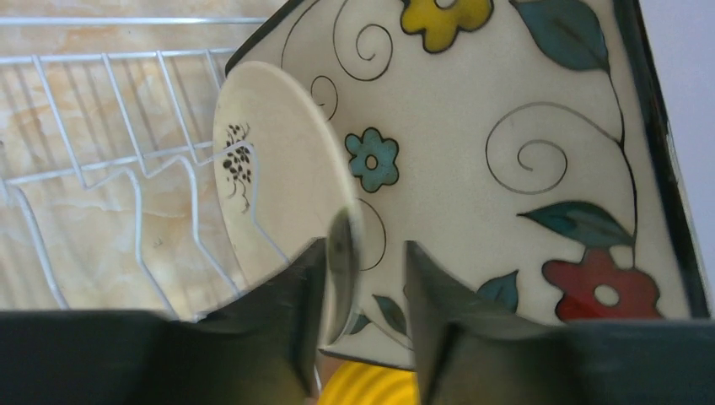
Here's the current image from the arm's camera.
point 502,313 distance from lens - 79 mm.
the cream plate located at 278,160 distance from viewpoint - 186 mm.
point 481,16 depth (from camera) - 146 mm.
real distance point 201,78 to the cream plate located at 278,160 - 125 mm.
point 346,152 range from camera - 208 mm.
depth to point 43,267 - 201 mm.
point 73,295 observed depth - 207 mm.
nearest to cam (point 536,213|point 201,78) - Point 536,213.
